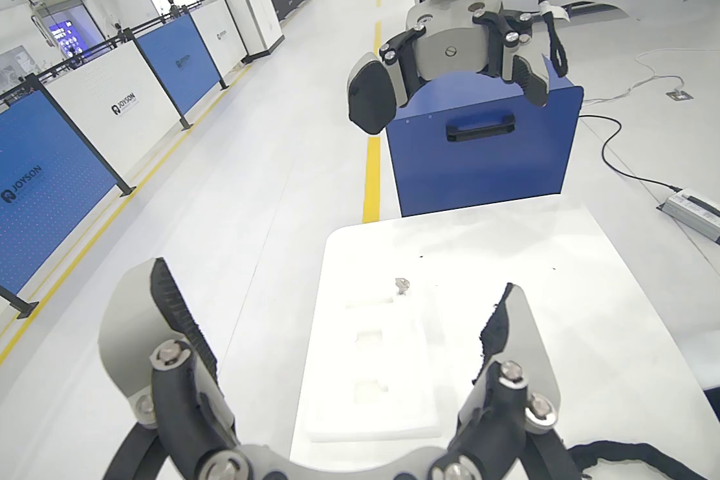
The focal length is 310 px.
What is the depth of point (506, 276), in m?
0.595
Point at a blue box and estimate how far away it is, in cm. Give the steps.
Position in the image: (523, 158)
Endpoints: (390, 150), (576, 122)
Size in the image = √((576 − 390)² + (150 − 122)²) = 188 px
Actual size ≈ 40.4 cm
Distance from the camera = focal length × actual size ÷ size in the image = 310 × 40.4 ÷ 188 = 66.6 cm
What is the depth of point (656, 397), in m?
0.396
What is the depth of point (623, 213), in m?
1.334
